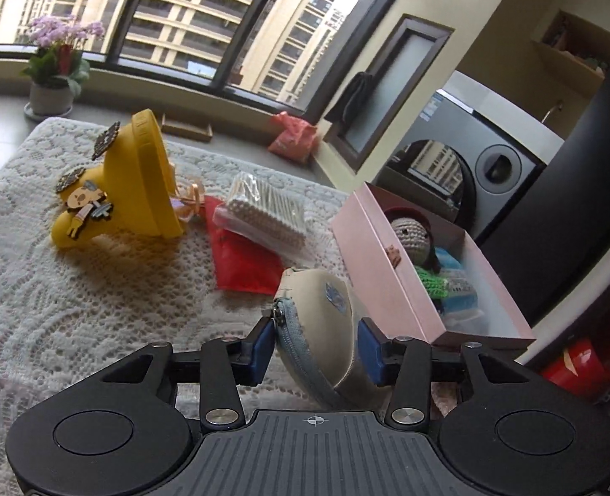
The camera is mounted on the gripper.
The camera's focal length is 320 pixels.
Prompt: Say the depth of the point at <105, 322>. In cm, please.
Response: 15.4 cm.

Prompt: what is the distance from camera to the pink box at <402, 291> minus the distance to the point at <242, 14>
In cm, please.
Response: -116.2 cm.

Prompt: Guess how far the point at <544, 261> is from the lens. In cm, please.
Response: 80.3 cm.

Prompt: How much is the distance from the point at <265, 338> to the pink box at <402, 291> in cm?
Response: 15.1 cm.

